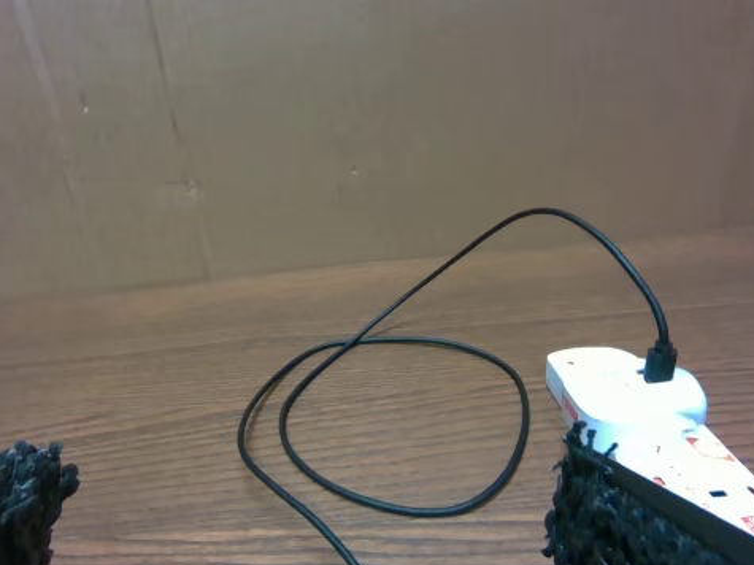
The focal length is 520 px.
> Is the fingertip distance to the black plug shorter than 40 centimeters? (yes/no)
Yes.
